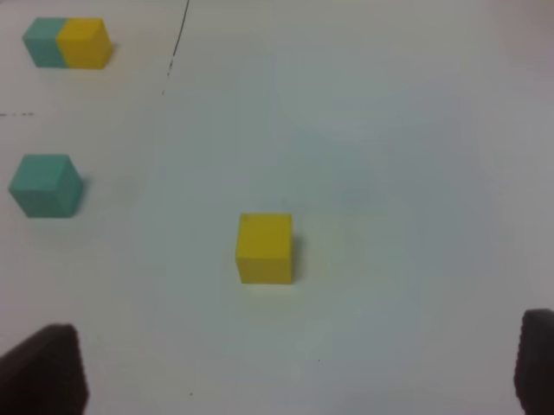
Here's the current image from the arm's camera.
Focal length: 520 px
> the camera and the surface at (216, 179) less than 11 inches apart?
No.
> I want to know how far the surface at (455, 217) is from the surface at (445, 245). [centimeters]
Roughly 3.0 centimeters.
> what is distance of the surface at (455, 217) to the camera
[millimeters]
Roughly 431 millimeters.
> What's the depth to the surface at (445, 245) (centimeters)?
Roughly 41.5 centimeters.
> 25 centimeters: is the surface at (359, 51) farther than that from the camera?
Yes.
